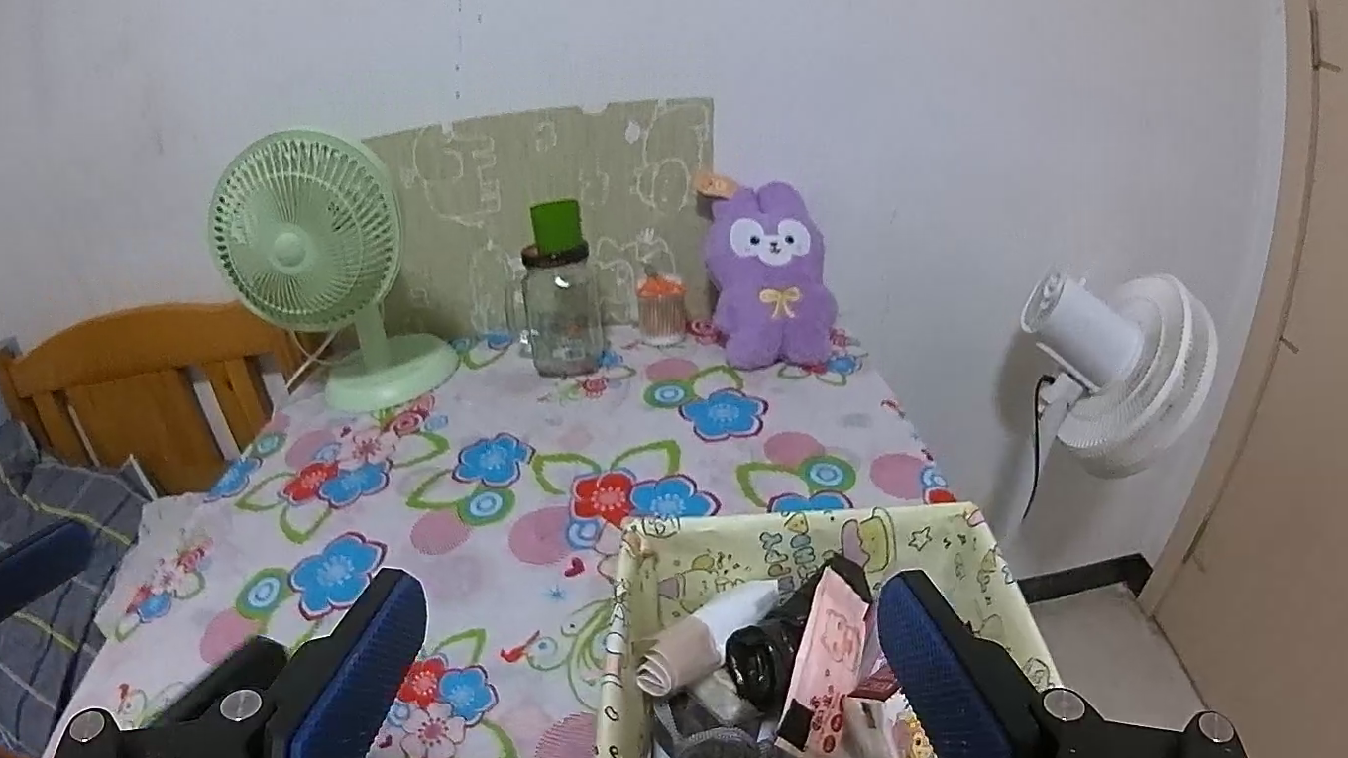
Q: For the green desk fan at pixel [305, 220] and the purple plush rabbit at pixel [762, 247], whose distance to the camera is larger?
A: the purple plush rabbit
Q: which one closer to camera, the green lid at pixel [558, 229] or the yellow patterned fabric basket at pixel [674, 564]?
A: the yellow patterned fabric basket
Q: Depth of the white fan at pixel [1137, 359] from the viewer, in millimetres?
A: 581 mm
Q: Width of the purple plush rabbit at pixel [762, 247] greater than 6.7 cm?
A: yep
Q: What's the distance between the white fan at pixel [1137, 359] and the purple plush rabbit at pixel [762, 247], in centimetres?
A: 50.2 cm
